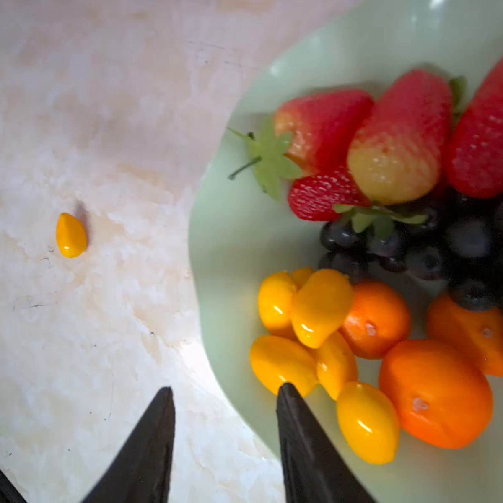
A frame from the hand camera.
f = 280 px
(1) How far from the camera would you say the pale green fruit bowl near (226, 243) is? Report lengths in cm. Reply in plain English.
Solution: It's 16.7cm away.
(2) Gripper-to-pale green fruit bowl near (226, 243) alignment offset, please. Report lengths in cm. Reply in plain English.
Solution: Correction is 0.2cm to the right and 1.0cm up.
